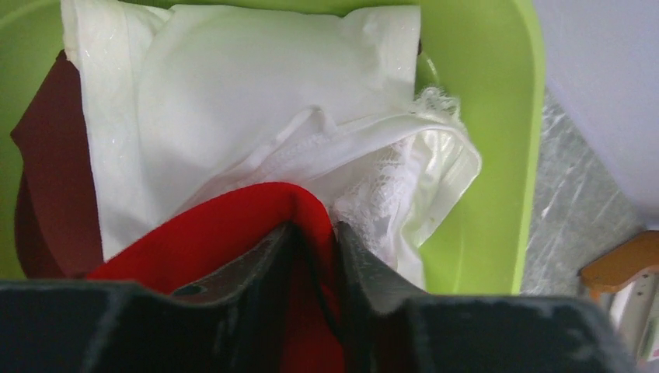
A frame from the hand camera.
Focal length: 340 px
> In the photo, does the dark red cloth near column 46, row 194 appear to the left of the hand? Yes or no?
Yes.
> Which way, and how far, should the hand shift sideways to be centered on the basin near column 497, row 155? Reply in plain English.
10.9cm right, approximately.
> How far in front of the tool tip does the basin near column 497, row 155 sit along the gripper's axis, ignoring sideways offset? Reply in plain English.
It's 6.6cm.
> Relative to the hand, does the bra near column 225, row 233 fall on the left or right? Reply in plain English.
The answer is left.
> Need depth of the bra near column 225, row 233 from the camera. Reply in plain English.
Close to 12.8cm.
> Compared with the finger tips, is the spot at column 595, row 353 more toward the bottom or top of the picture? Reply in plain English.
The spot at column 595, row 353 is closer to the bottom edge than the finger tips.
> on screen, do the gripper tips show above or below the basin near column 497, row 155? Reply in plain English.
In the photo, the gripper tips are below the basin near column 497, row 155.
